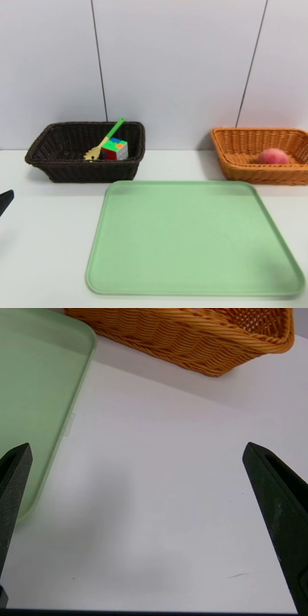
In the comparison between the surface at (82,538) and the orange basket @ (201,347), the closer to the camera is the surface at (82,538).
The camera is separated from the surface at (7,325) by 30.7 cm.
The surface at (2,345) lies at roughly 29.2 cm from the camera.
